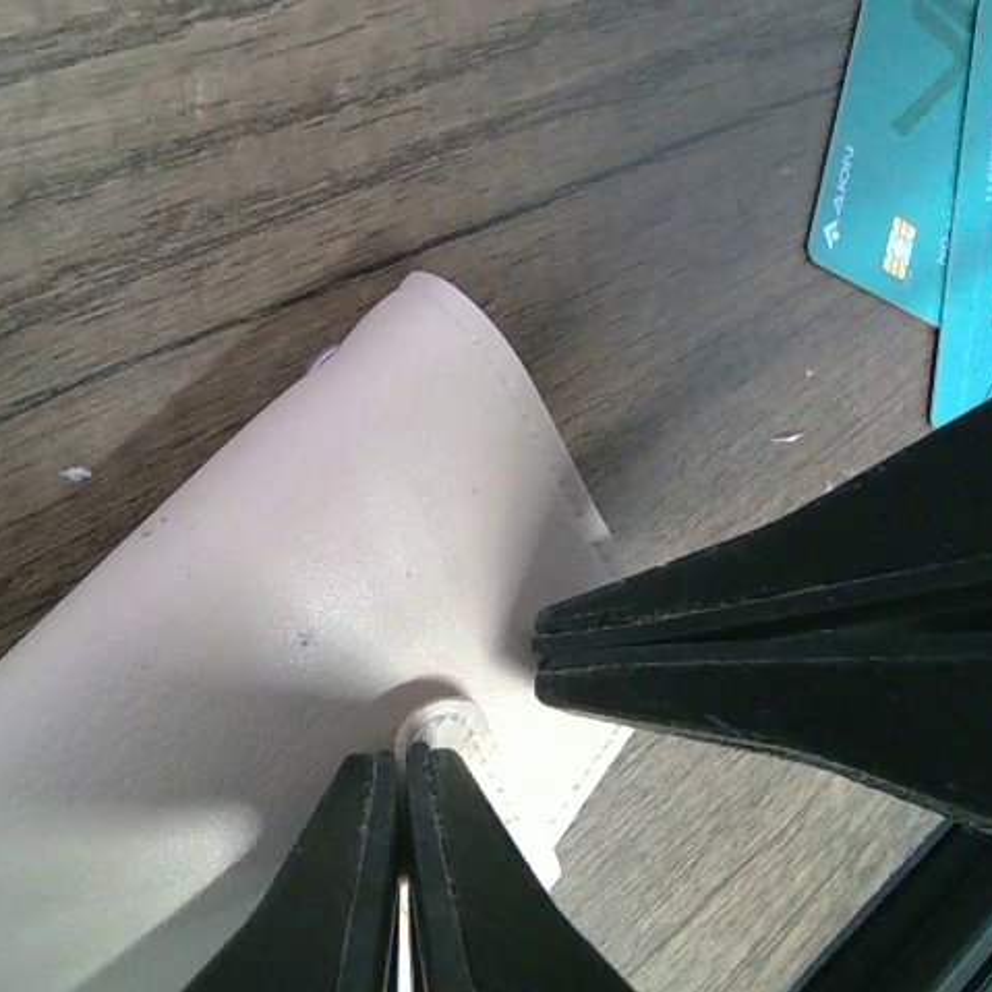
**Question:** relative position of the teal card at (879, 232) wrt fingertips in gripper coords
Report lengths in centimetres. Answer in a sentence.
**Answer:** Seen from the gripper's frame, the fingertips reach the teal card at (879, 232) by moving 9.2cm right, 5.4cm up and 9.1cm forward.

